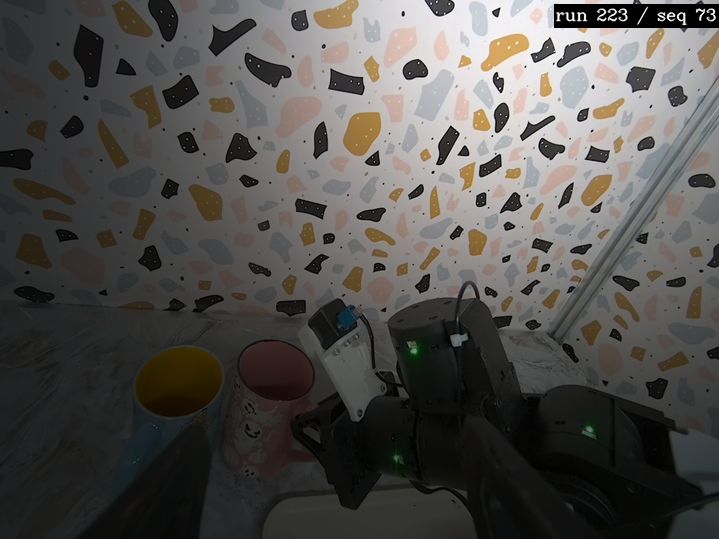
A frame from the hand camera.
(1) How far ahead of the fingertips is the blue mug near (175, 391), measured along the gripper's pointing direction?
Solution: Approximately 21.9 centimetres
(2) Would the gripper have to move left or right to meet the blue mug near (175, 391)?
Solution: Left
